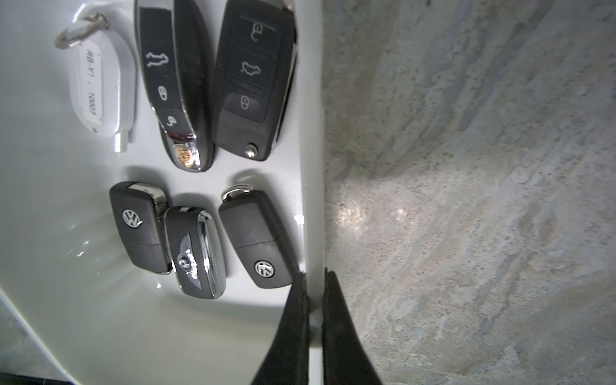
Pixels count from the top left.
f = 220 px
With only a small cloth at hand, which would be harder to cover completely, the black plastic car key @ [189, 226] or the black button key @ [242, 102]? the black plastic car key
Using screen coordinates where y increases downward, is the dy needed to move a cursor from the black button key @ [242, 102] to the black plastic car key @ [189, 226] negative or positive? positive
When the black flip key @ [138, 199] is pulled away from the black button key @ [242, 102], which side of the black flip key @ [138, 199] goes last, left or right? right
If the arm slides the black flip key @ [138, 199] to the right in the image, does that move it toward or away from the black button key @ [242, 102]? toward
